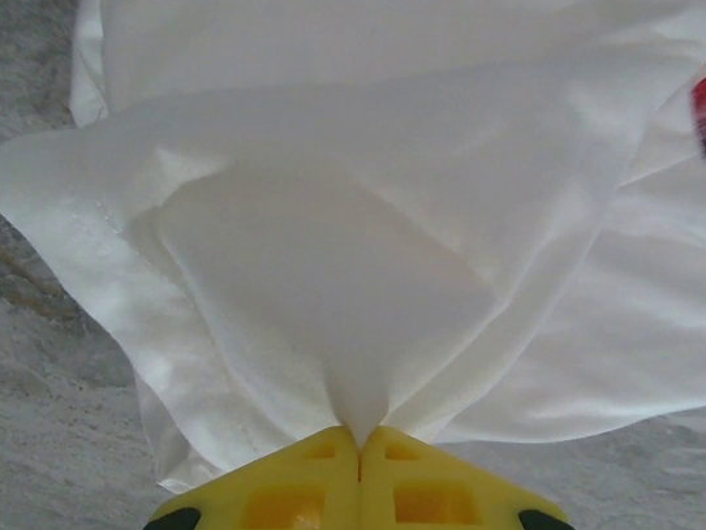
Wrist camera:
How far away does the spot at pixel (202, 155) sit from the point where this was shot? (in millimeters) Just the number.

148

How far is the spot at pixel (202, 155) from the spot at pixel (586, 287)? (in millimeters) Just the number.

146

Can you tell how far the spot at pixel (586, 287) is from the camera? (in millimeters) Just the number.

194

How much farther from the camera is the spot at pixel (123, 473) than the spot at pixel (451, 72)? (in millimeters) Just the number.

68

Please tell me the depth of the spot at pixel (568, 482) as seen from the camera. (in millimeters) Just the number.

226

